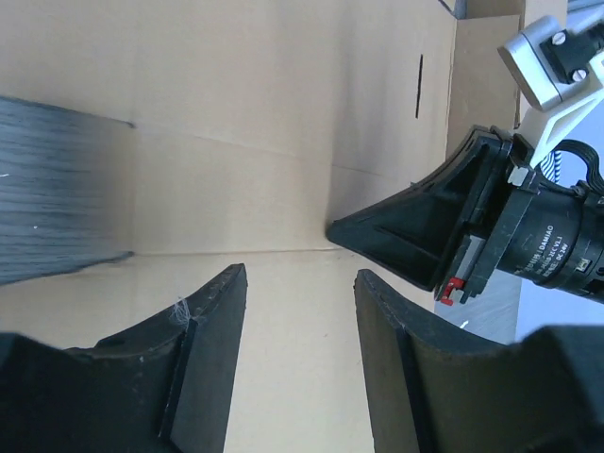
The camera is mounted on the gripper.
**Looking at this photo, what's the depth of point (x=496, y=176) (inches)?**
7.9 in.

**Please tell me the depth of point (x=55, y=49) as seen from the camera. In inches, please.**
5.7 in.

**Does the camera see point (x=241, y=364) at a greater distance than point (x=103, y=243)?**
Yes.

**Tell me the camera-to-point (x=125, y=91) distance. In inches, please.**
6.5 in.

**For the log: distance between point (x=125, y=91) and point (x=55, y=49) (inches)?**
1.1 in.

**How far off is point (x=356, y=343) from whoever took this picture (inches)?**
12.4 in.

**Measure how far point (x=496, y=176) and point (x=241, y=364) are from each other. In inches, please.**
7.3 in.

